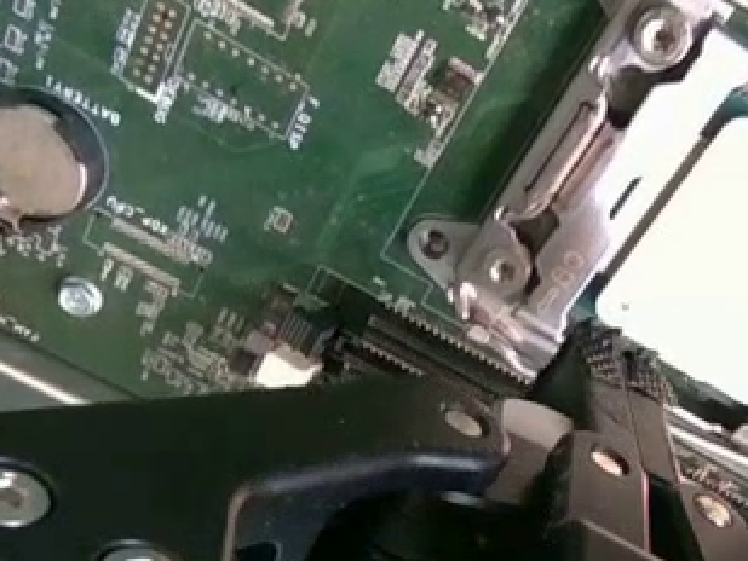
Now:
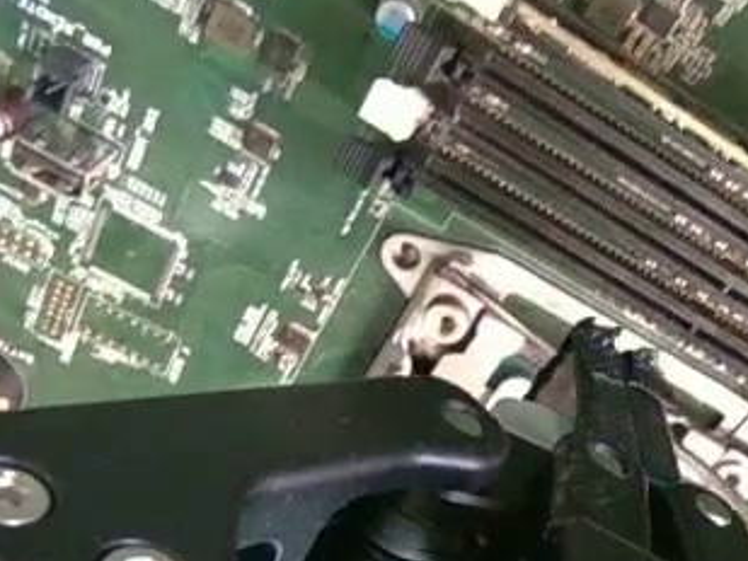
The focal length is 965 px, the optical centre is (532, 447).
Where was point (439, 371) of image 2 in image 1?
[646, 109]
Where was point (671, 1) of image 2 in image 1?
out of view
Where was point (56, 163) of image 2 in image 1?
out of view
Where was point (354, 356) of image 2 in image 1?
[524, 107]
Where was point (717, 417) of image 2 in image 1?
out of view
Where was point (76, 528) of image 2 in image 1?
on the gripper
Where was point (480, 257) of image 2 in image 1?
out of view
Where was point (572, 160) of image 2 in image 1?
out of view
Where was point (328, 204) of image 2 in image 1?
out of view
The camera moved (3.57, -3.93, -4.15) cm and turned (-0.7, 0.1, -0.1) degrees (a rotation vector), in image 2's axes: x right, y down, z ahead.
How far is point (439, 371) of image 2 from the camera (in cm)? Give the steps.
Same point in image 1: (646, 109)
Lens distortion: small
With the camera's turn undone = (646, 109) rotated by (0.7, -0.1, 0.1) degrees = (645, 96)
Disparity in y = 96 - 371 = -275 px
Pixels from centre = 96 - 447 = -351 px
Depth = (focal length · move down - pixels from centre · move ahead) / disparity = (965 · (-3.93) - (-351) · (-4.15)) / (-275) = (-3792.45 - 1456.65) / (-275) = -5249.1 / (-275) = 19.1 cm
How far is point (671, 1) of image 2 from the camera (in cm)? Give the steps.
Same point in image 1: out of view, so can't triangulate
Estimated depth ≈ 15.6 cm
